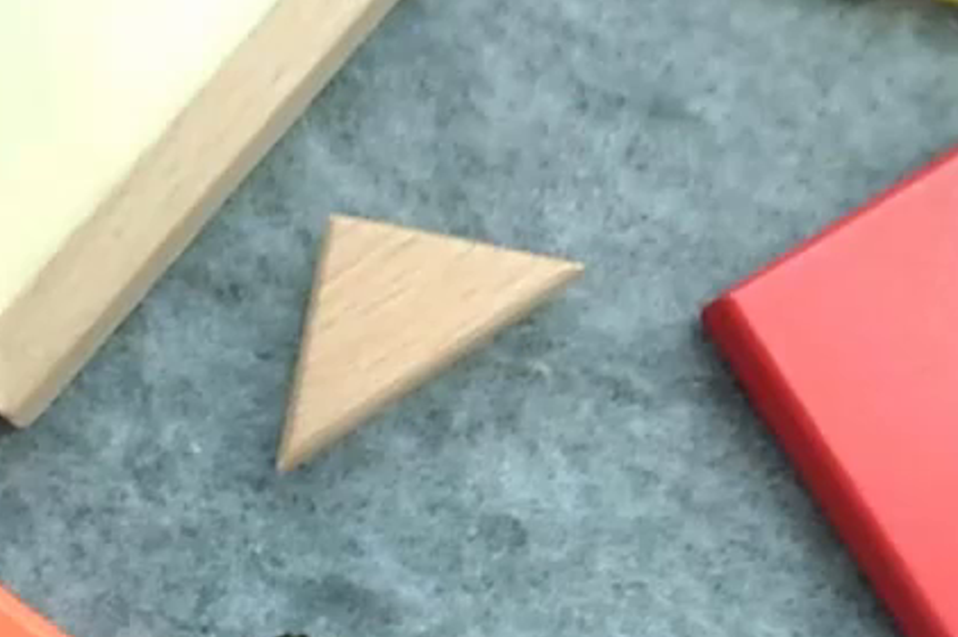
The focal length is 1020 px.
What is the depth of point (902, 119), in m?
0.154
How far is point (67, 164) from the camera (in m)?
0.135
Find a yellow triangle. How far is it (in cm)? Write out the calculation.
Position in the image: (406, 299)
Endpoints: (331, 218), (434, 374)
Size in pixels = √((434 − 331)² + (374 − 218)²) = 187 px
Actual size ≈ 2.4 cm
Distance from the camera = focal length × actual size / size in pixels = 1020 × 2.4 / 187 = 13.1 cm
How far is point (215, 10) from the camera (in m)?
0.139
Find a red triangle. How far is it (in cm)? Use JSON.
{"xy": [886, 346], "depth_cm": 14.0}
